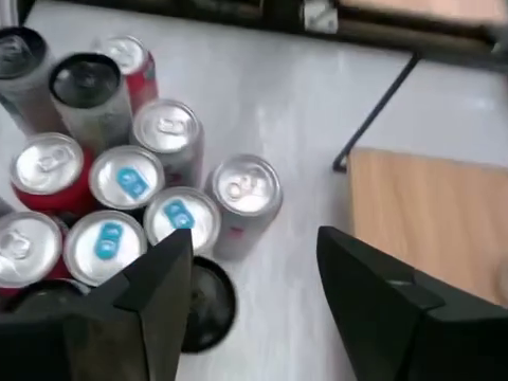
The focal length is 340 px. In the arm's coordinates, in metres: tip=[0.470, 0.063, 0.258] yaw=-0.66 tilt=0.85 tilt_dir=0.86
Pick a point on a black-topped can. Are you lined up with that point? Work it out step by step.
Black-topped can: pixel (202, 302)
Spot straight below the gripper: (228, 307)
Offset right in the image ≈ -0.016 m
Offset up in the image ≈ 0.003 m
Image right, in the arm's axes = (cos(yaw), sin(yaw)) = (cos(-0.66), sin(-0.66)) = (0.790, -0.613)
Image up, in the arm's axes = (-sin(yaw), cos(yaw)) = (0.613, 0.790)
Move = offset right × image right + offset up × image up = -0.016 × (0.790, -0.613) + 0.003 × (0.613, 0.790) = (-0.011, 0.012) m
Goal = tip + move = (0.470, 0.063) + (-0.011, 0.012) = (0.459, 0.075) m
Length of the move = √((-0.011)² + 0.012²) = 0.016 m
Lined up (within 0.02 m)? 0.016 < 0.02, so yes
